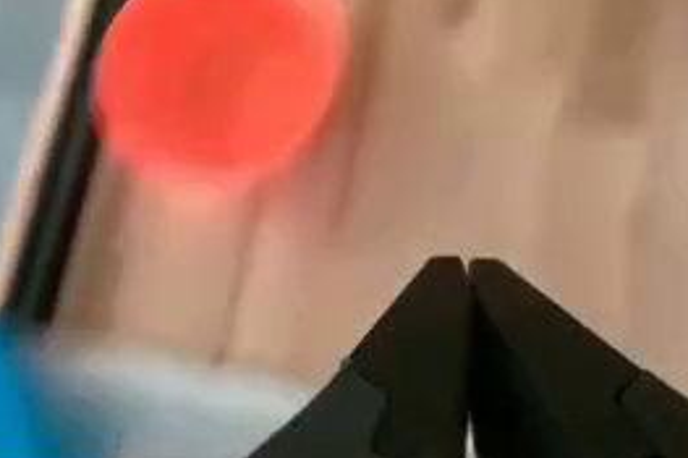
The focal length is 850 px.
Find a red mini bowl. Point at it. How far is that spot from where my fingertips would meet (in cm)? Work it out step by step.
Where the fingertips would meet: at (479, 303), depth ≈ 11.0 cm
Red mini bowl: at (223, 58), depth ≈ 44.5 cm
Forward = object depth - fingertip depth = 44.5 - 11.0 = 33.5 cm
Right of the fingertips ≈ -10.3 cm
Down from the fingertips ≈ -7.0 cm
Straight-line distance = sqrt(forward^2 + right^2 + down^2) = sqrt(33.5^2 + (-10.3)^2 + (-7.0)^2) = 35.7 cm
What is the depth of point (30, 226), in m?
0.433
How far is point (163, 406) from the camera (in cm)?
40.8
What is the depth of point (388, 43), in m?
0.436
